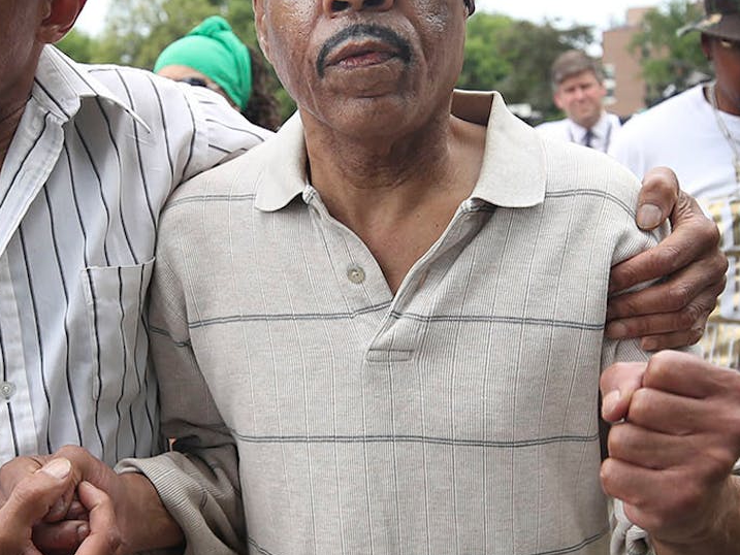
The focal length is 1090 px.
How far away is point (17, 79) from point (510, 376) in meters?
0.91

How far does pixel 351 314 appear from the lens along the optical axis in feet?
5.31

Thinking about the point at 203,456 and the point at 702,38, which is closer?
the point at 203,456

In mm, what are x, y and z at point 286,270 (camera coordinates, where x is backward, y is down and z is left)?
(-1674, -11, 130)

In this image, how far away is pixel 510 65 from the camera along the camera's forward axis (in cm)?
7453

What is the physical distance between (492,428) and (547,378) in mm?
107

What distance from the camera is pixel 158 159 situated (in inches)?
73.2

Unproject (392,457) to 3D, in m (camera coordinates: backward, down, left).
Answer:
(-1.59, 0.26, -0.03)

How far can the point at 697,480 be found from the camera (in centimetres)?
135

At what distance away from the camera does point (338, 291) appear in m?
1.64

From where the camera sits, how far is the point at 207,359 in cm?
174

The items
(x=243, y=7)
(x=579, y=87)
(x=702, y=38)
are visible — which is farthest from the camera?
(x=243, y=7)

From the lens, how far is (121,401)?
176cm

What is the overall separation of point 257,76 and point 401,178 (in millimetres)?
2934

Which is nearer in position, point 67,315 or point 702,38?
point 67,315

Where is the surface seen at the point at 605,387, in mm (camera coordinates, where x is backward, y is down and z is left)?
(-1413, 140, -298)

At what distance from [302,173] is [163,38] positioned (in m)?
49.8

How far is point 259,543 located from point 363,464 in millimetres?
263

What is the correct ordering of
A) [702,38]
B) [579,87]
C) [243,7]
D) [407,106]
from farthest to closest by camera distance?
[243,7]
[579,87]
[702,38]
[407,106]

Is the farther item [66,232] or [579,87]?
[579,87]

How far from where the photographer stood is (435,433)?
158cm

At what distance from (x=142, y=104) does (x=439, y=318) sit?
2.29ft

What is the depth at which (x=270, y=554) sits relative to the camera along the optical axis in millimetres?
1701
